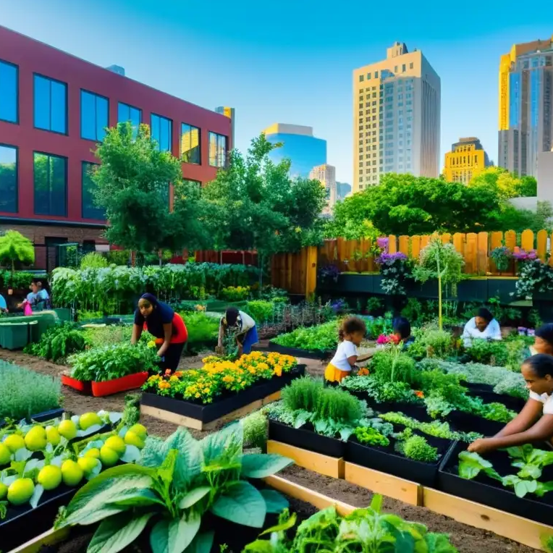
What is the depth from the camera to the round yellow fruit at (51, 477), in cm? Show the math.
Edge pixels: (49, 464), (49, 490)
Physical size across the view ≈ 14.0 cm
Apparent size = 490 - 464 = 26 px
Focal length ≈ 440 px
Distance from the camera = focal length × physical size / apparent size = 440 × 14.0 / 26 = 236.9 cm
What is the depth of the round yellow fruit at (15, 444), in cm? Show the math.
Edge pixels: (6, 446), (23, 437)
Physical size across the view ≈ 11.7 cm
Apparent size = √((23 - 6)² + (446 - 437)²) = 19 px
Distance from the camera = focal length × physical size / apparent size = 440 × 11.7 / 19 = 270.9 cm
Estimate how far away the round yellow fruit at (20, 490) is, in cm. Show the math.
Edge pixels: (7, 490), (34, 490)
Physical size across the view ≈ 13.6 cm
Apparent size = 34 - 7 = 27 px
Distance from the camera = focal length × physical size / apparent size = 440 × 13.6 / 27 = 221.6 cm
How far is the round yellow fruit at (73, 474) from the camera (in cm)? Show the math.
Edge pixels: (70, 459), (70, 486)
Physical size across the view ≈ 14.8 cm
Apparent size = 486 - 459 = 27 px
Distance from the camera = focal length × physical size / apparent size = 440 × 14.8 / 27 = 241.2 cm
